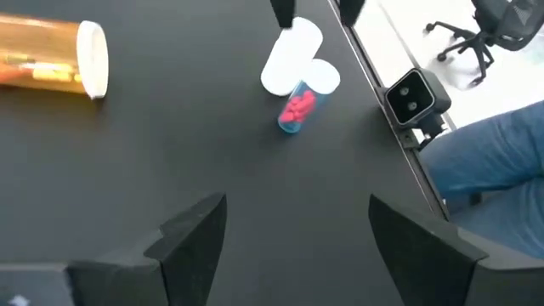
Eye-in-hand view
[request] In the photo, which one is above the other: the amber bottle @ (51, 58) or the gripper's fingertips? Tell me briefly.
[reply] The amber bottle @ (51, 58) appears above the gripper's fingertips in the photo.
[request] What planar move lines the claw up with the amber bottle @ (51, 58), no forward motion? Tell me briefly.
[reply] About 14.9 cm to the left and 5.4 cm up.
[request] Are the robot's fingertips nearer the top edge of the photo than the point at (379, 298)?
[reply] Yes.
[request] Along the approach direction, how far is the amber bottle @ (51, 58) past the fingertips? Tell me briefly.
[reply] That'd be 8.2 cm.
